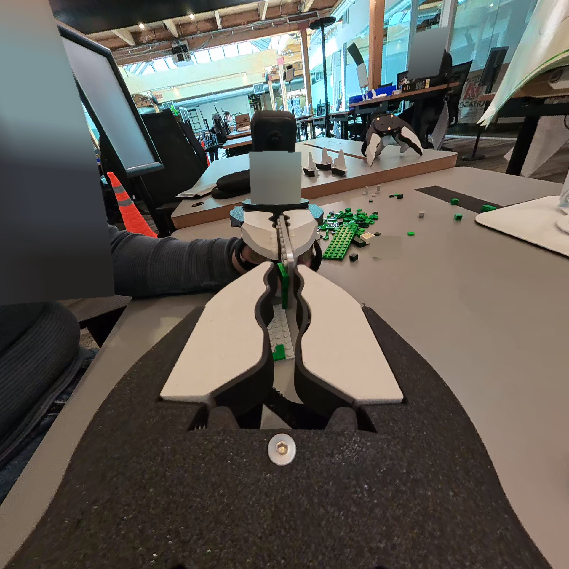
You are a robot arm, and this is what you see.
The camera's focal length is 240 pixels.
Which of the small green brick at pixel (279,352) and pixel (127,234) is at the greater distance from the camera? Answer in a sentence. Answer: Of the two, the small green brick at pixel (279,352) and pixel (127,234), the farther is pixel (127,234).
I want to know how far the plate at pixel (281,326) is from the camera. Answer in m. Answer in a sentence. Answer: The range from the camera to the plate at pixel (281,326) is 0.254 m.
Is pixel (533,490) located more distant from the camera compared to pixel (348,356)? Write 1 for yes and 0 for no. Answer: 1
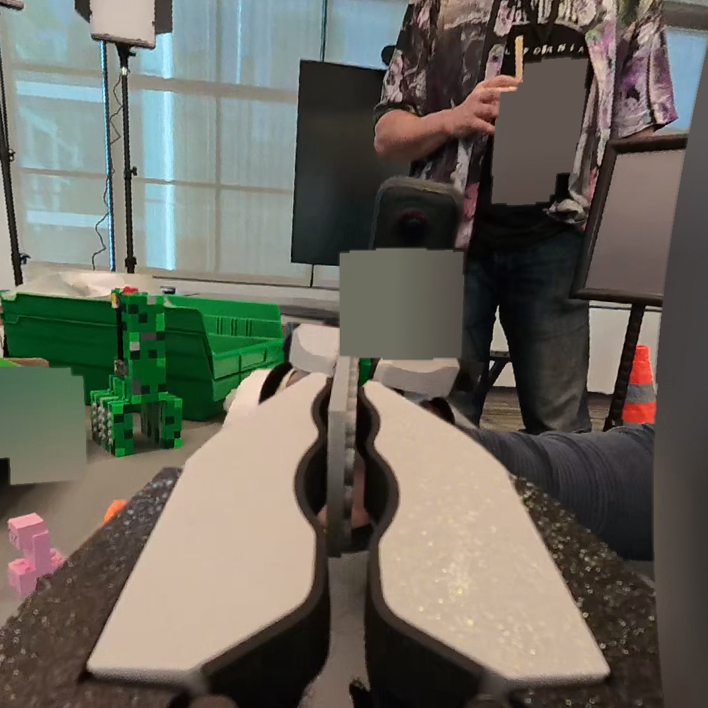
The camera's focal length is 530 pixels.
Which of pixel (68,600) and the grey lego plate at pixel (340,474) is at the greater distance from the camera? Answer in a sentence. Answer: Of the two, pixel (68,600) and the grey lego plate at pixel (340,474), the farther is the grey lego plate at pixel (340,474).
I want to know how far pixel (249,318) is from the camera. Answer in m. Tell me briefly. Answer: The range from the camera to pixel (249,318) is 0.788 m.
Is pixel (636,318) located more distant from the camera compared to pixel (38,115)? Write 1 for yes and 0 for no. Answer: 0
